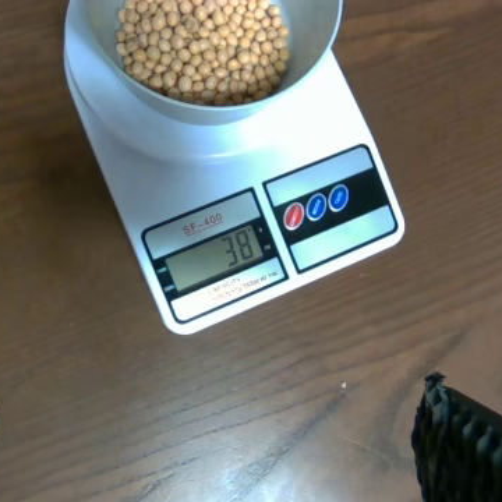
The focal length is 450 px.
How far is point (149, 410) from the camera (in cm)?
25.3
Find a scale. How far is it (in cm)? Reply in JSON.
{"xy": [254, 197], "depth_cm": 25.4}
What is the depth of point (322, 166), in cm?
25.9
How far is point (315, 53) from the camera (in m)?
0.21
